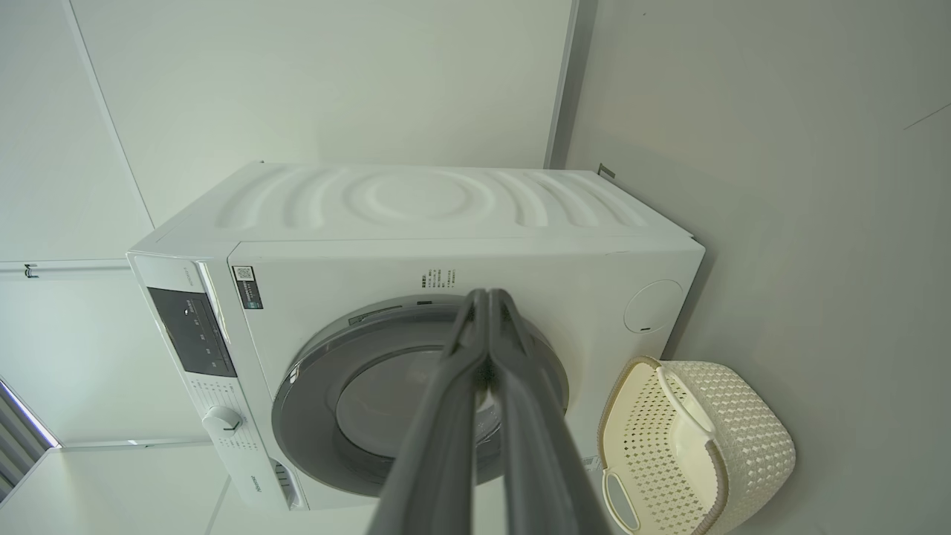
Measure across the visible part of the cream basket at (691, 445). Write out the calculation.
Real size ~ 26.6 cm
Edge pixels: (599, 445), (793, 445)
Size in pixels = 793 - 599 = 194 px
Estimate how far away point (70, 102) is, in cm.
66.7
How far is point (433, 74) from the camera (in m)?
0.815
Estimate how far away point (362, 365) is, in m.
0.487
